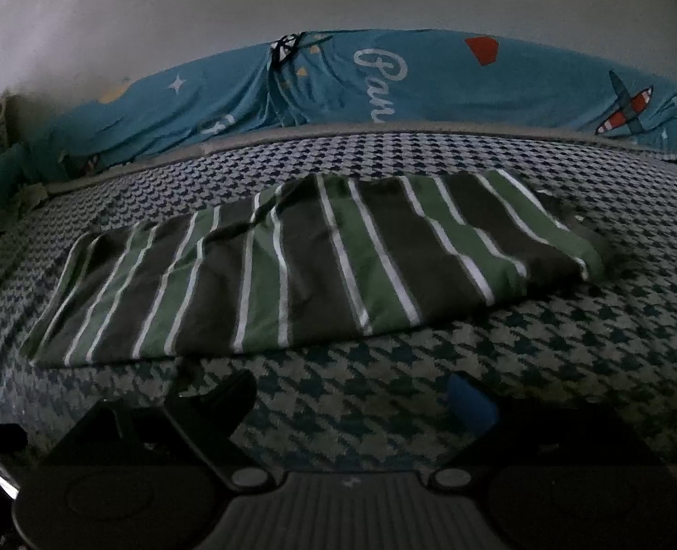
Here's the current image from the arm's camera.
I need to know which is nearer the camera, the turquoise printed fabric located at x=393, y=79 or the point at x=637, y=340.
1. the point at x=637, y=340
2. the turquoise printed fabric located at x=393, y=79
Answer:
1
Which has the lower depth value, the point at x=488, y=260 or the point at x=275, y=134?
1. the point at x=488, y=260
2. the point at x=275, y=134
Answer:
1
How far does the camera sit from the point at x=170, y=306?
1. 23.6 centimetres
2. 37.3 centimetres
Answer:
1
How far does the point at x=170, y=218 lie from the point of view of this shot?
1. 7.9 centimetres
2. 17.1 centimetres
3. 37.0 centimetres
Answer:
3
